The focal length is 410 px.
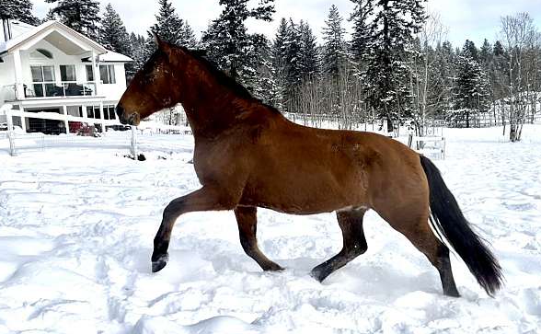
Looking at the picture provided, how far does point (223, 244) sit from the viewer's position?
14.3 ft

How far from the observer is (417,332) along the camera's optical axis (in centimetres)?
253

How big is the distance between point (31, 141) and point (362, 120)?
84.2 feet

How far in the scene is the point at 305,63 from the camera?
5541 cm

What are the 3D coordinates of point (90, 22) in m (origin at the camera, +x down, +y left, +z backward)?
(-14.40, 17.93, -40.87)

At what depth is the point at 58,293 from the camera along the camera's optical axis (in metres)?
2.93

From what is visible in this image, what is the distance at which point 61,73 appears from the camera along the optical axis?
3267cm

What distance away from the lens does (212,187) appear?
10.9 feet

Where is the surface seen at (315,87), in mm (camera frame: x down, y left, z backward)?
(-6510, -3670, -33822)

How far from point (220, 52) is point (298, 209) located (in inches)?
968

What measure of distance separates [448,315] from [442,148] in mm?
16571

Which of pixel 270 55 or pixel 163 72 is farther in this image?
pixel 270 55

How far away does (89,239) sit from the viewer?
4.28 metres

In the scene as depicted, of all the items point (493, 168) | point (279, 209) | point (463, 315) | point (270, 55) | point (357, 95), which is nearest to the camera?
point (463, 315)

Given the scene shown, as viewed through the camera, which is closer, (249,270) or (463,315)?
(463,315)

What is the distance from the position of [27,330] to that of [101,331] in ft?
1.35

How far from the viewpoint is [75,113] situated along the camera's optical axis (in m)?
33.6

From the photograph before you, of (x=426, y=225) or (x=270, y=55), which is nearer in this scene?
(x=426, y=225)

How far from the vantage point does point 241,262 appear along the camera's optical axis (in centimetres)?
386

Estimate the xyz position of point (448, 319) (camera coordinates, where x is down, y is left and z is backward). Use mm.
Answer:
(1014, -1182, -2735)

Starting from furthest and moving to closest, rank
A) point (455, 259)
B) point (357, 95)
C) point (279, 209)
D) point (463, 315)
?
point (357, 95) > point (455, 259) > point (279, 209) > point (463, 315)

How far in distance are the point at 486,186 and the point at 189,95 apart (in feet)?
26.0

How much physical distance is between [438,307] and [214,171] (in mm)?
1970
